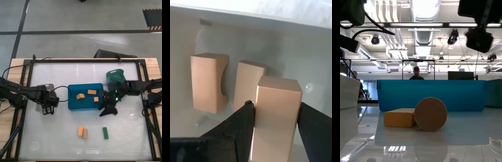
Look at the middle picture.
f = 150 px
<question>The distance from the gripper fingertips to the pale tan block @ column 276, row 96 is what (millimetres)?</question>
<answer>18 mm</answer>
